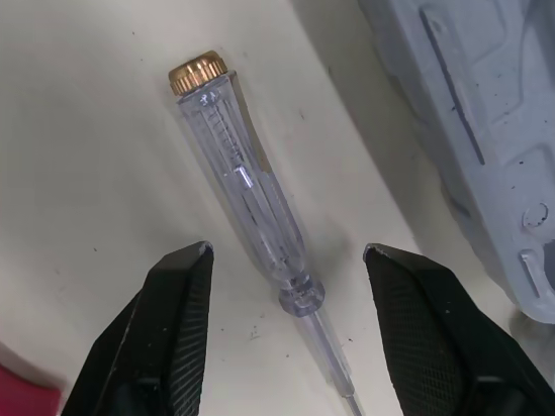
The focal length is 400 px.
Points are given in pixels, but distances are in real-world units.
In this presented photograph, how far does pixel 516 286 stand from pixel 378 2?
71 mm

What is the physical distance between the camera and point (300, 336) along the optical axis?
0.385ft

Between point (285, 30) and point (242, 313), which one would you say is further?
point (242, 313)

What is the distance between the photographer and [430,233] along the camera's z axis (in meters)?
0.109

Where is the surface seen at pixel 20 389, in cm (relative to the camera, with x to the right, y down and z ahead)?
(-6.9, 4.9, 10.2)

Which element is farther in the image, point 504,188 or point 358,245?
point 358,245

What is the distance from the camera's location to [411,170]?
10.2cm

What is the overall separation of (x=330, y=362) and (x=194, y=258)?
61mm

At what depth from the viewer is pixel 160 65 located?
0.287 ft

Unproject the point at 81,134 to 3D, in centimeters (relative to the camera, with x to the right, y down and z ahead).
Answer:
(-4.5, -1.7, 9.0)

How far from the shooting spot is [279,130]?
0.095m

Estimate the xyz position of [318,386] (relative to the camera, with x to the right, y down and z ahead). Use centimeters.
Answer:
(1.3, 5.8, 12.6)

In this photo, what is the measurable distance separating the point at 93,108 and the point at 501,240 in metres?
0.096

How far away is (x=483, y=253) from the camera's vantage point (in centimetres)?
9.5

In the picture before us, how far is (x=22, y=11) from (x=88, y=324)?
77 mm

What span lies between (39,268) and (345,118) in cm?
8.5

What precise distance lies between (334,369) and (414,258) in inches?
2.09

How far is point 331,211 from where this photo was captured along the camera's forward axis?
4.10 inches

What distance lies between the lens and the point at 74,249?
3.87 inches

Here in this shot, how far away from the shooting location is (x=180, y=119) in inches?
3.62

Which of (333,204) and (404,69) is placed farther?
(333,204)
